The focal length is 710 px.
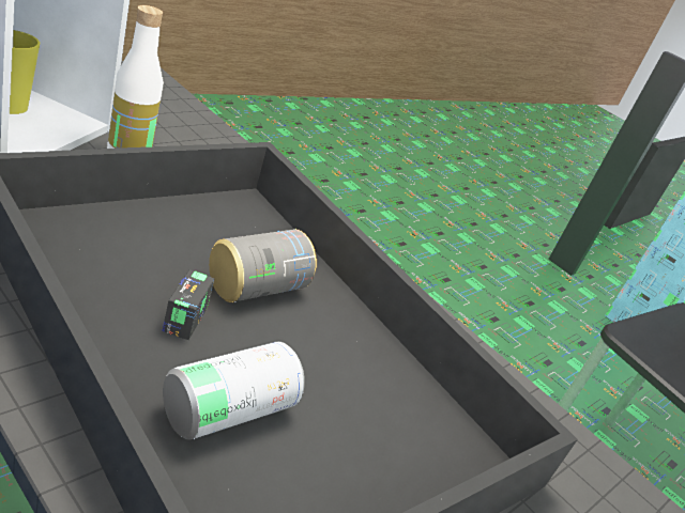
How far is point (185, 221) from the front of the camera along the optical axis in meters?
0.948

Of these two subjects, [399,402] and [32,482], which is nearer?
[32,482]

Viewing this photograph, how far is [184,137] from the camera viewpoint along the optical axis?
45.26 inches

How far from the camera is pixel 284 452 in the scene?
0.678m

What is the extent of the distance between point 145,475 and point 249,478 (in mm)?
130

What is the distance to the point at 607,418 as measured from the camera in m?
2.146

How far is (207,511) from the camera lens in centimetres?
60.3

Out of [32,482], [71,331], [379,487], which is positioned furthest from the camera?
[379,487]

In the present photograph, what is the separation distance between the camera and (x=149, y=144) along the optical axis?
98.8 centimetres

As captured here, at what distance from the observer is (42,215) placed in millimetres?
868

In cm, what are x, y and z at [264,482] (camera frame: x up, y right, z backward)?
(-20.5, -7.0, -64.4)

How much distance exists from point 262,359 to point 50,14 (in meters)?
0.667

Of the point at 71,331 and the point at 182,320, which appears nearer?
the point at 71,331

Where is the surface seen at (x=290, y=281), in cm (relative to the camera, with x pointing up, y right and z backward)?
(-3.0, -6.2, -84.4)

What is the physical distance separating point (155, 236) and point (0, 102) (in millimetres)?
237

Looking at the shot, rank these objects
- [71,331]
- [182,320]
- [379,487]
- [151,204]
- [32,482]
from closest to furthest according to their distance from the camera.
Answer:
1. [32,482]
2. [71,331]
3. [379,487]
4. [182,320]
5. [151,204]

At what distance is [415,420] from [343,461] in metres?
0.112

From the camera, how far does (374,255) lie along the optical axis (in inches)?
34.96

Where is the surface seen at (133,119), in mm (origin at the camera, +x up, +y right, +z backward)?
(183, -279, -948)

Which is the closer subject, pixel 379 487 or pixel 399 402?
pixel 379 487

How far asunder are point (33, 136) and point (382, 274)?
529 mm

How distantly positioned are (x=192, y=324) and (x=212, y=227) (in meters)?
0.233

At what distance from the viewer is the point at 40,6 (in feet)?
3.377
